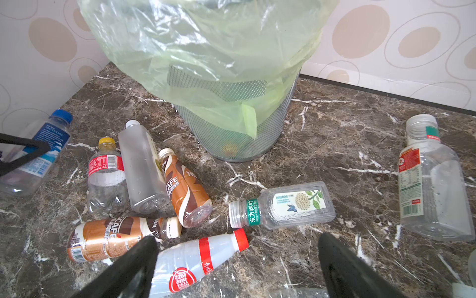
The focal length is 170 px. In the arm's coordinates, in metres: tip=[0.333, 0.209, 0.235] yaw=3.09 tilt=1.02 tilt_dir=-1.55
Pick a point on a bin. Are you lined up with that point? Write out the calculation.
Bin: pixel (206, 51)
Going straight down, the gripper lands at: (250, 251)
Offset right in the picture ≈ -0.017 m
Offset up in the picture ≈ 0.110 m
Picture right, in the arm's axes = (cos(yaw), sin(yaw)) = (cos(3.09), sin(3.09)) = (-0.999, 0.052)
Picture up, in the arm's axes = (-sin(yaw), cos(yaw)) = (-0.052, -0.999)
Move = offset right × picture right + offset up × picture up = -0.017 × (-0.999, 0.052) + 0.110 × (-0.052, -0.999) = (0.011, -0.111) m
New position = tip + move = (0.333, 0.209) + (0.011, -0.111) = (0.344, 0.098) m
Length of the move = √(0.011² + (-0.111)²) = 0.112 m
Lined up (within 0.02 m)? 0.112 ≥ 0.02, so no
